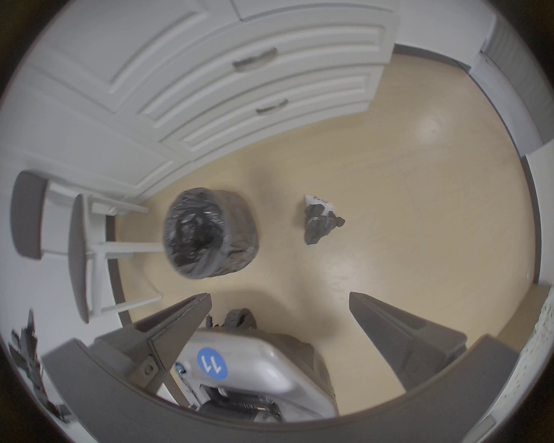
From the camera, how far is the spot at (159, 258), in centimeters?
65.9 cm

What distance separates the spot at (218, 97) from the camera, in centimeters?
32.4 cm

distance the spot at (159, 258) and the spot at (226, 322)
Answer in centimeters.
52.7 cm

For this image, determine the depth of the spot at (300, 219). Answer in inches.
20.8 in

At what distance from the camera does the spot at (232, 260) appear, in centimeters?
32.6 cm

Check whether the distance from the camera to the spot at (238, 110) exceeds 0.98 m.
no

